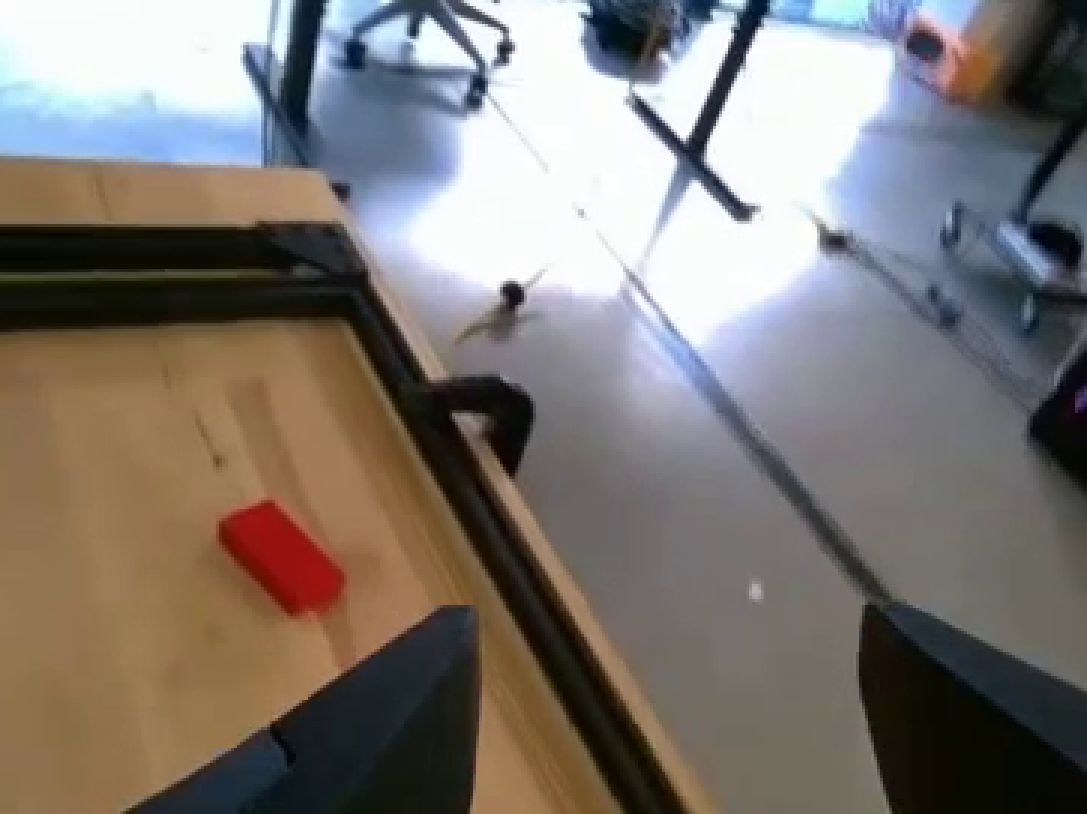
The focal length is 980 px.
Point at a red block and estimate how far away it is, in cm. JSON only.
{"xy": [268, 546], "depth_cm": 48.0}
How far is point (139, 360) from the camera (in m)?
0.559
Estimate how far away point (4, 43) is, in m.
2.349
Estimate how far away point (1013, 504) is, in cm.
250.4
